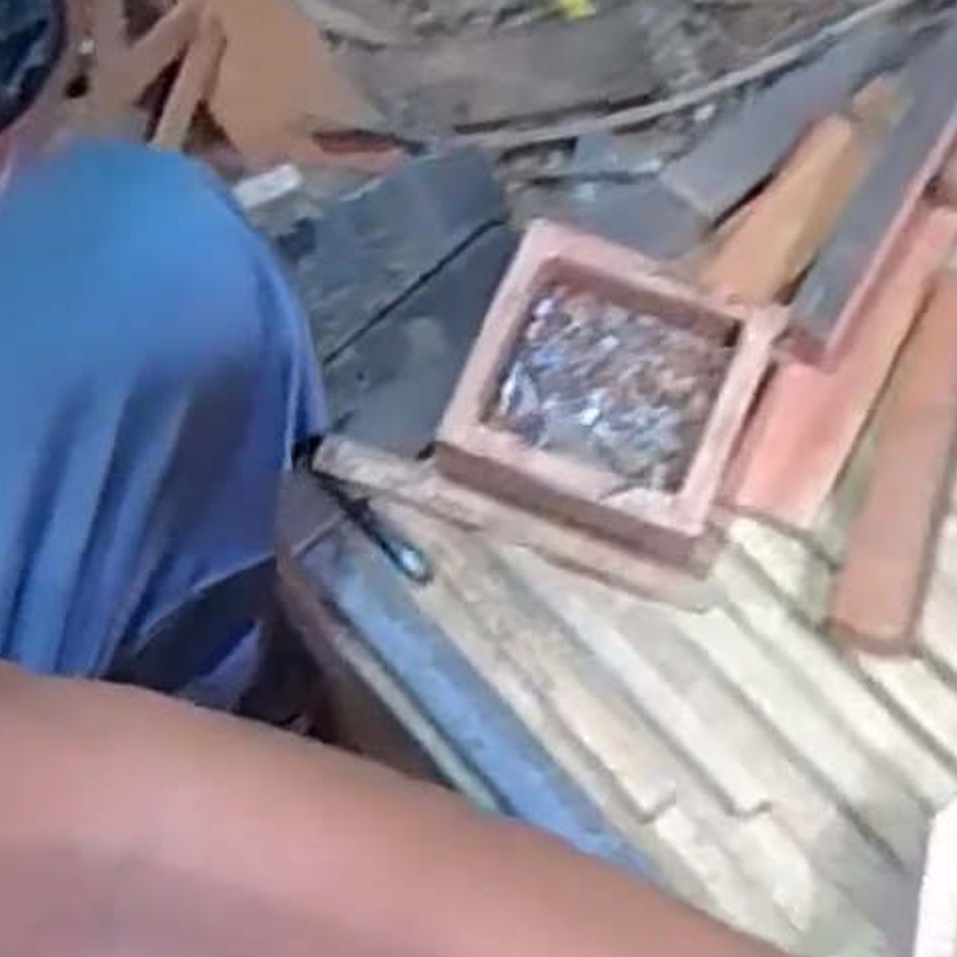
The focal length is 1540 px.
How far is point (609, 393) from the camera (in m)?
0.53
